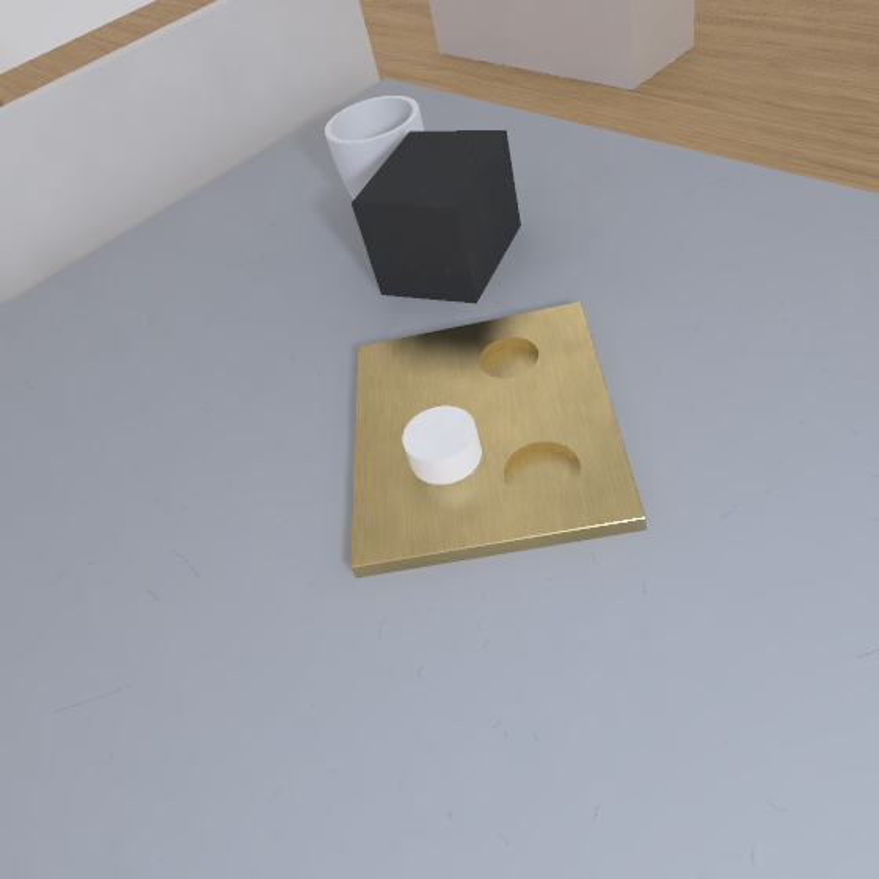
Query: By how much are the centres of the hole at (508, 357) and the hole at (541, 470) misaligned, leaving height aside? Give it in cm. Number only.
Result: 10
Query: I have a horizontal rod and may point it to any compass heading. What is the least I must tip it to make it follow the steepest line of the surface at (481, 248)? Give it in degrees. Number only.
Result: 90
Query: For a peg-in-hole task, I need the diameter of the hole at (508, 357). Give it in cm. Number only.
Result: 4
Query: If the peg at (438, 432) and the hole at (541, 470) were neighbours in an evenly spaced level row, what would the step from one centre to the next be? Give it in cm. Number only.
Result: 6
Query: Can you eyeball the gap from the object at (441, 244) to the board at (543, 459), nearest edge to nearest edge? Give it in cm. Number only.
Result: 3
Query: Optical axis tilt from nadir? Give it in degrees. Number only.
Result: 44
